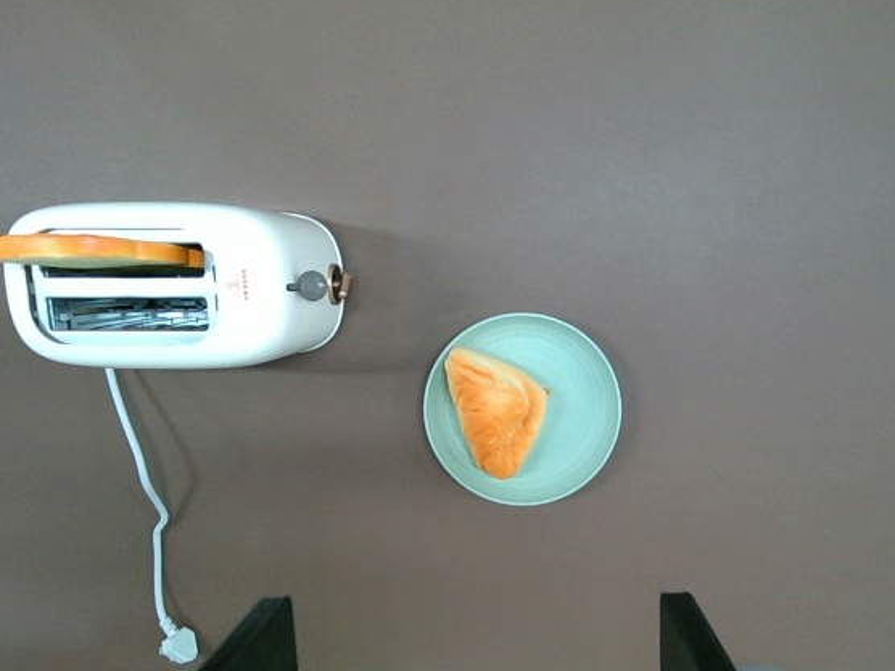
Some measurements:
Which would leave less of the scene visible when the robot holds it up to its camera, the plate at pixel [588, 456] or the triangular orange pastry at pixel [496, 411]? Format: JSON

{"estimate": "the plate"}

If told to leave out the wider object, which of the plate at pixel [588, 456] or the triangular orange pastry at pixel [496, 411] would you keep? Format: JSON

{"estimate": "the triangular orange pastry"}

From the camera's view, which way should the cream-white toaster at pixel [259, 319] not be slid if it is meant to get closer to the triangular orange pastry at pixel [496, 411] sideways: right or left? Format: JSON

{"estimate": "left"}

